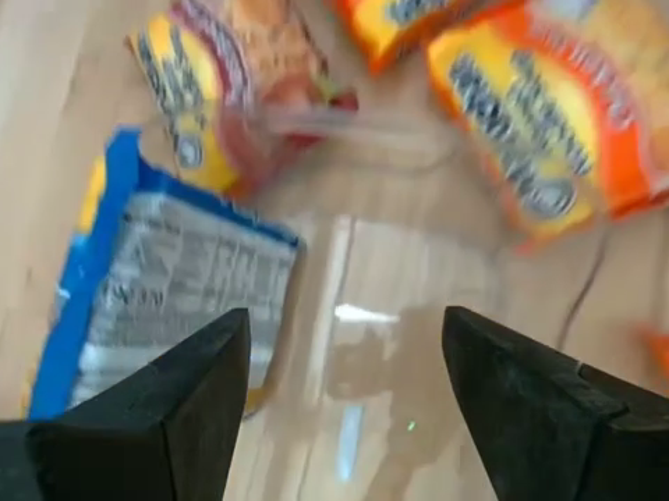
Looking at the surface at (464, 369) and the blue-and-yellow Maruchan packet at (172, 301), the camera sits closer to the surface at (464, 369).
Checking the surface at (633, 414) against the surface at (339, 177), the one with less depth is the surface at (633, 414).
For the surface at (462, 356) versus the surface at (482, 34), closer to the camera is the surface at (462, 356).
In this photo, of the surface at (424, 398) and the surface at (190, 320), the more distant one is the surface at (424, 398).
